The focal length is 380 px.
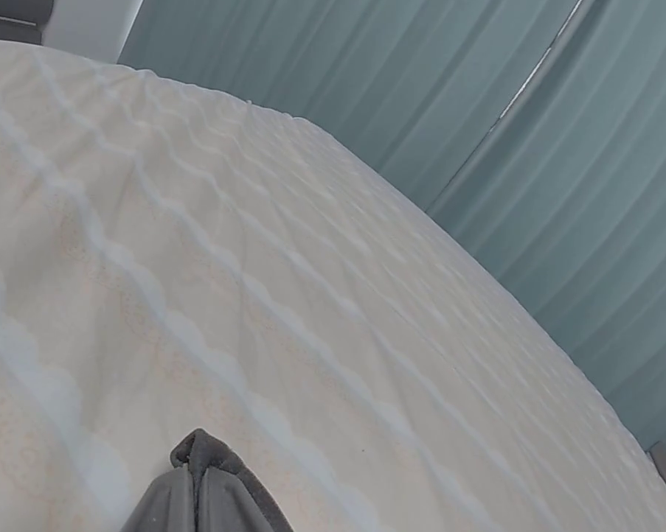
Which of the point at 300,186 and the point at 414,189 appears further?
the point at 414,189

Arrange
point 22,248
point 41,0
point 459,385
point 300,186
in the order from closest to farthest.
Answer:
point 22,248, point 459,385, point 300,186, point 41,0

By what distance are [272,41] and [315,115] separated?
37.4 cm

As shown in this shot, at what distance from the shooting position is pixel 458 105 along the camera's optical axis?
51.00 inches

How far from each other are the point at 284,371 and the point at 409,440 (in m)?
0.093

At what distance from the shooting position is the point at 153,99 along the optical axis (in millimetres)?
400

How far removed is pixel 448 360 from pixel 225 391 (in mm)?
260

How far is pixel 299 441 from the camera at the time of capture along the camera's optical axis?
16.6cm

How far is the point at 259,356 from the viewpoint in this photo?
19.1 cm

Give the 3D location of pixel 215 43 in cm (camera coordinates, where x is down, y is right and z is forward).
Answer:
(-101.7, -46.3, 153.9)

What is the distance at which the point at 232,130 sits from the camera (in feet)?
1.683

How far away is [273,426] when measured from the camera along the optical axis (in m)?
0.162

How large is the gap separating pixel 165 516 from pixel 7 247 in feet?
0.454

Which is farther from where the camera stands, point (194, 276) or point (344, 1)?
point (344, 1)

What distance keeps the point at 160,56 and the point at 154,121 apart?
170.1cm

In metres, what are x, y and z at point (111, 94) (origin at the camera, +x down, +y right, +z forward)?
(-0.189, -0.221, 0.338)

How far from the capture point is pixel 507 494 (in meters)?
0.262

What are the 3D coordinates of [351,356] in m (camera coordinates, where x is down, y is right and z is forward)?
(0.058, 0.013, 0.253)

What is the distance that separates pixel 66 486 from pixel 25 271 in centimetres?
9.4

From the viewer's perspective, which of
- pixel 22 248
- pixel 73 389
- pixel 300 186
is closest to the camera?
pixel 73 389

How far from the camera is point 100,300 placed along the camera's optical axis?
144 millimetres

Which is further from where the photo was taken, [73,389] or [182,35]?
[182,35]

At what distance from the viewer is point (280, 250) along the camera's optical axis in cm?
30.5
